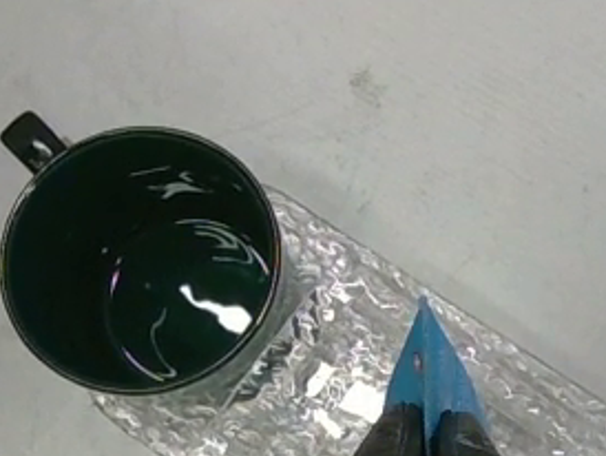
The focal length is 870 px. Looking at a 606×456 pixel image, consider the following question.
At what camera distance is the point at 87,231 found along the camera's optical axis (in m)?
0.332

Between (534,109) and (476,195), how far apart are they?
0.049m

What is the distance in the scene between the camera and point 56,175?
0.988 ft

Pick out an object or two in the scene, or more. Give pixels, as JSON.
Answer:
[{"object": "clear tray", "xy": [321, 375]}]

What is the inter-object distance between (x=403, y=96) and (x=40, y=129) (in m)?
0.154

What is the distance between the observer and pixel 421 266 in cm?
36.9

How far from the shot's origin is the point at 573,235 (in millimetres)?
367

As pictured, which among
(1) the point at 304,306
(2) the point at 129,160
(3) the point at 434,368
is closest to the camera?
(3) the point at 434,368

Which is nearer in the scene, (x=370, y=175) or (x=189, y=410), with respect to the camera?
(x=189, y=410)

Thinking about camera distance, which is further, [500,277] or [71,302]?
[500,277]

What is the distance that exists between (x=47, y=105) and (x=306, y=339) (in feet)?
0.625

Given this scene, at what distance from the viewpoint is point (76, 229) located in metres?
0.326

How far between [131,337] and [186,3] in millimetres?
156

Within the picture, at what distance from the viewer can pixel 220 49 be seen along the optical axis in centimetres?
40.9

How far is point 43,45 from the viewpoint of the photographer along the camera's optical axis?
0.417m

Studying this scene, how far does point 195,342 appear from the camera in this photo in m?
0.359

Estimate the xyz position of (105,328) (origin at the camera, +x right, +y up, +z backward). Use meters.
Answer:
(-0.077, -0.040, -0.356)

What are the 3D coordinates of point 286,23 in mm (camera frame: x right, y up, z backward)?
(-6, 91, -410)
